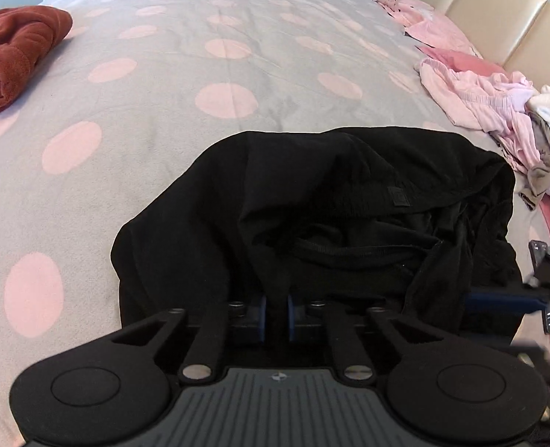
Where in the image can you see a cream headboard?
(498, 21)

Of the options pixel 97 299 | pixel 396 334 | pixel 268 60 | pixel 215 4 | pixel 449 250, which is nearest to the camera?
pixel 396 334

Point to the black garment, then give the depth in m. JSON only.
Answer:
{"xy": [336, 216], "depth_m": 0.203}

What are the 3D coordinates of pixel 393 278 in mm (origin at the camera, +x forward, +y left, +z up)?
(192, -90, -41)

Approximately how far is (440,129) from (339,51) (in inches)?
9.34

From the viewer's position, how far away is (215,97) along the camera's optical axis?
0.949 ft

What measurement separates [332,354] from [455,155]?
30.2cm

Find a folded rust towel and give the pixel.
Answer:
(16, 51)

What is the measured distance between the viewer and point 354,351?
6.7cm

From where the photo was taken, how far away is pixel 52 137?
0.217 metres

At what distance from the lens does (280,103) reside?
0.308 metres

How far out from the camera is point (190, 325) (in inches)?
3.39

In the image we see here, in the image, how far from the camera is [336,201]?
0.201 m

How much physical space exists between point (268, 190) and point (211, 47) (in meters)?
0.340

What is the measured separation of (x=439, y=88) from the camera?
0.441 metres

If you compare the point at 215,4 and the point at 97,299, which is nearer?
the point at 97,299

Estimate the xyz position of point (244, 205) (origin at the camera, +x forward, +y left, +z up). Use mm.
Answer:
(149, 17, 10)

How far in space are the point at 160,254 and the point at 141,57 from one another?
337mm

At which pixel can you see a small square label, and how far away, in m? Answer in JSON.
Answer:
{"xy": [398, 196], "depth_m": 0.223}

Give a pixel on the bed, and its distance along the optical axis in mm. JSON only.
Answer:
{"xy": [167, 128], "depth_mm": 252}

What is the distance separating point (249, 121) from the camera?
0.915ft

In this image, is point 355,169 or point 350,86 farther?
point 350,86
